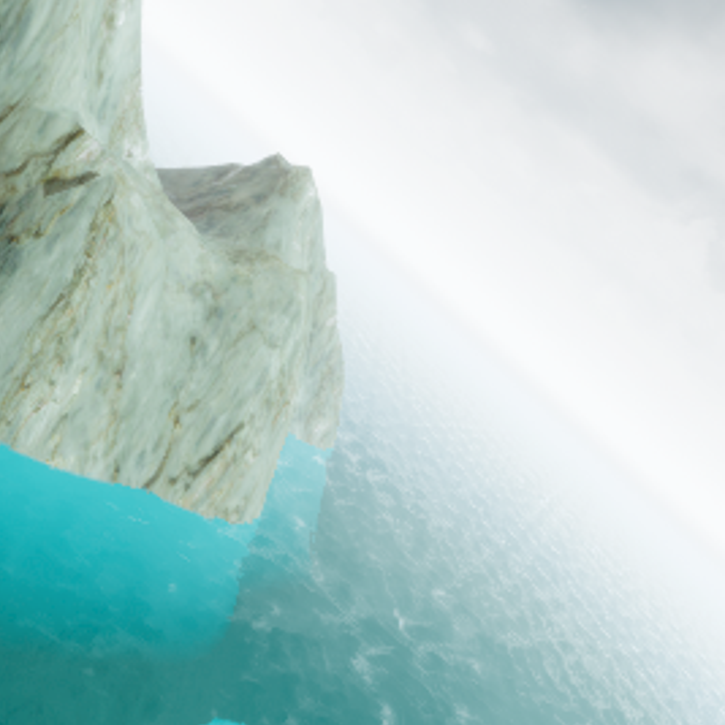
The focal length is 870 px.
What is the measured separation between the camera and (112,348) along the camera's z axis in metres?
20.8

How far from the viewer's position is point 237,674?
107ft

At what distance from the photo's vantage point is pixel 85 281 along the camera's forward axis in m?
19.7

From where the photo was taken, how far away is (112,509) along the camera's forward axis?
22091 millimetres

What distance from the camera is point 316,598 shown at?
39.5 meters

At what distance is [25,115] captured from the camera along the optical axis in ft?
63.0

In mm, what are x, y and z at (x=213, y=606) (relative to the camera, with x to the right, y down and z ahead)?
(-4736, 7797, 26351)

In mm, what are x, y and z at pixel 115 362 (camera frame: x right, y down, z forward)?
(-6080, 67, 20956)

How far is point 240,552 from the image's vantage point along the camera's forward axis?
26.9 metres

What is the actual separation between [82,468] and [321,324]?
66.1 feet

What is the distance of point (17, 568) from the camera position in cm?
2018

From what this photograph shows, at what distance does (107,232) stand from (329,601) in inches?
1517

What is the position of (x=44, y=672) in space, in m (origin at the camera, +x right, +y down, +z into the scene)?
(-8.40, 8.18, 21.00)

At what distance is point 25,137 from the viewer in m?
19.2
